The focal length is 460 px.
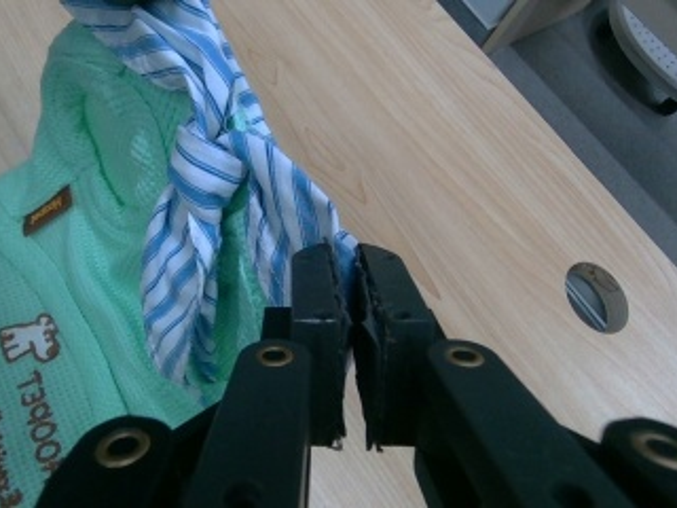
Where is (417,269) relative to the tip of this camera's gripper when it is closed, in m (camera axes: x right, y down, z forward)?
(0.046, 0.001, 0.159)

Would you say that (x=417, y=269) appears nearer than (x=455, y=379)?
No

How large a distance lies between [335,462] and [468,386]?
0.554ft

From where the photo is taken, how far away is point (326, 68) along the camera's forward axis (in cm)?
31.5

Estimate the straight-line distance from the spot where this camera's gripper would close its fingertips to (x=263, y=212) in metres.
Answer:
0.028

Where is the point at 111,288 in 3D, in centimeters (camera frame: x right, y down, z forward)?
(-10.0, 1.5, 19.4)

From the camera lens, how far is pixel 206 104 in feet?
0.322

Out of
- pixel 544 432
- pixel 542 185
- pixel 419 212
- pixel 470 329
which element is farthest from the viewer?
pixel 542 185

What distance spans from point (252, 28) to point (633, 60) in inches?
59.05

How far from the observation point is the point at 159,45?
0.099 m

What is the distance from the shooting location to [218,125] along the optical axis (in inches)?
3.89

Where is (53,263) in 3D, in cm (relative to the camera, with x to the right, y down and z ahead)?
(-12.9, 0.4, 19.8)

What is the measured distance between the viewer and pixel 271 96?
11.37 inches

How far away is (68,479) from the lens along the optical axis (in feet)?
0.163

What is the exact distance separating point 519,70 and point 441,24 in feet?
3.391

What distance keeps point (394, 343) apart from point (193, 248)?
0.049 metres

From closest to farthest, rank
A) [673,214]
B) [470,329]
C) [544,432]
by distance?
1. [544,432]
2. [470,329]
3. [673,214]

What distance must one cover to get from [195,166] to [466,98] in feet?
0.984

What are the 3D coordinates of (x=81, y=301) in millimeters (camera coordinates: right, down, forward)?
(-114, 21, 194)

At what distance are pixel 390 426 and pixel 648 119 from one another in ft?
5.281

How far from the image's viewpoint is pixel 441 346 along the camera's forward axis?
75mm

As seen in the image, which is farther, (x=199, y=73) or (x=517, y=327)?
(x=517, y=327)

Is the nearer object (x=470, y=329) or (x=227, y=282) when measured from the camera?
(x=227, y=282)

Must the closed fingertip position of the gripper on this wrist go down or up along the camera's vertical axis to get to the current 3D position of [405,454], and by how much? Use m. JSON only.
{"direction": "down", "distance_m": 0.089}

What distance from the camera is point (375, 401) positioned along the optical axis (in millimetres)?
79

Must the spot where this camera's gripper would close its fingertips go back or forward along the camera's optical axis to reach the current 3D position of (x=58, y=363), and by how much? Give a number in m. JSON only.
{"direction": "forward", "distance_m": 0.072}

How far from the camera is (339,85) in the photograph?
0.312 metres
